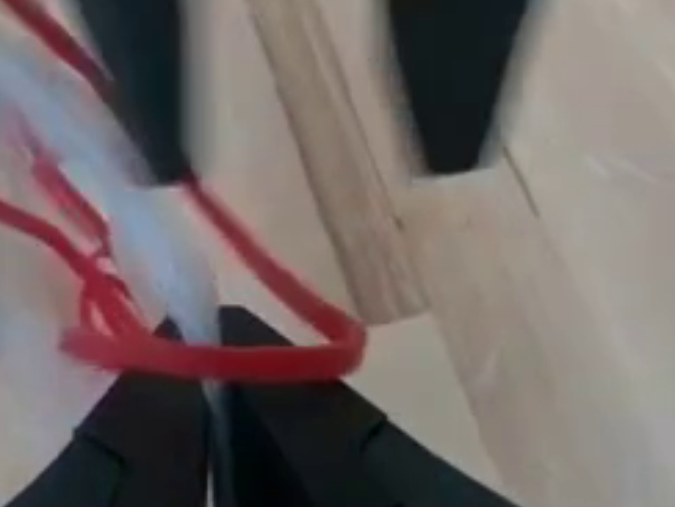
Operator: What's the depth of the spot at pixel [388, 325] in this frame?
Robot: About 10.1 inches
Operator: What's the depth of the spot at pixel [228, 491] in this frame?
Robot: About 3.5 inches
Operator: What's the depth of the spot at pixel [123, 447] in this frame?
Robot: About 2.7 inches
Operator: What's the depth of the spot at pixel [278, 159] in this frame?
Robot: About 11.1 inches
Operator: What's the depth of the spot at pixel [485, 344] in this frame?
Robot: About 10.0 inches
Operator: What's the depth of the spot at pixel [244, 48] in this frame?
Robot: About 11.8 inches
